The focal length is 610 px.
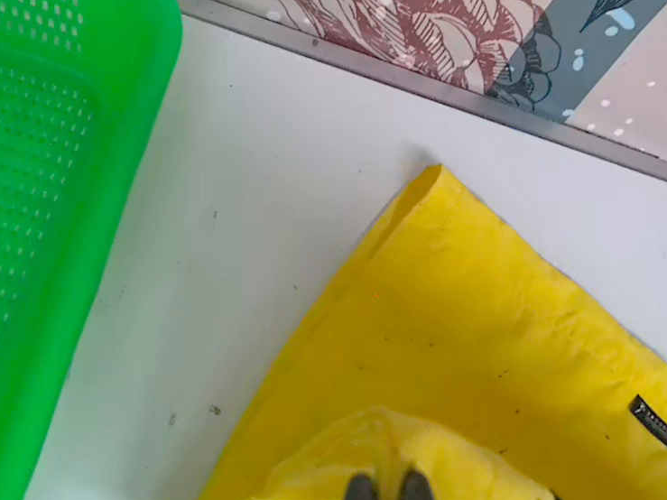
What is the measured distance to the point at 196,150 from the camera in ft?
1.413

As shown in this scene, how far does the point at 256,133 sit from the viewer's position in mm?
449

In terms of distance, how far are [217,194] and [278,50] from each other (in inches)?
5.12

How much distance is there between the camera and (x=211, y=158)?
432mm

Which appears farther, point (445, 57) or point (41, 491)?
point (445, 57)

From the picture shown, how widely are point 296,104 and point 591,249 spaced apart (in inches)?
10.75

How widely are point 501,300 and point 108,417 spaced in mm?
273

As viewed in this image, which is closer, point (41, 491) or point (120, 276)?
point (41, 491)

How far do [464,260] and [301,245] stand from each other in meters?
0.125

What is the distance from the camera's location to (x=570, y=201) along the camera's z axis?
1.699 feet

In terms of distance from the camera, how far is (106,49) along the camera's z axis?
39.2 centimetres

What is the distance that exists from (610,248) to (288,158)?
0.941 feet

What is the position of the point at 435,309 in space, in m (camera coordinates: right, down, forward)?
(0.076, 0.037, 0.446)

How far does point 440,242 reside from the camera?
17.97 inches

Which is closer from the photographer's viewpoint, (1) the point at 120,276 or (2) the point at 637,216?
(1) the point at 120,276

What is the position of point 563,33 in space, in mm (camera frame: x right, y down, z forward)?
(198, -173, 486)

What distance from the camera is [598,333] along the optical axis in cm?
46.8

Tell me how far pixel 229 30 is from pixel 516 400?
33.7cm

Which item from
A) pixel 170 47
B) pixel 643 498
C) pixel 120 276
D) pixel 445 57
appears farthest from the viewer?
pixel 445 57

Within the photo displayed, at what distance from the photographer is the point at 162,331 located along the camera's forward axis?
388mm

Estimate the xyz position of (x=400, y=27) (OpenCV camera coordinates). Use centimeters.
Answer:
(5.9, -18.1, 50.3)

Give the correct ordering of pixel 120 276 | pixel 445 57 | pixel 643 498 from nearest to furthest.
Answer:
pixel 120 276 → pixel 643 498 → pixel 445 57

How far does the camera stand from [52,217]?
0.387 metres
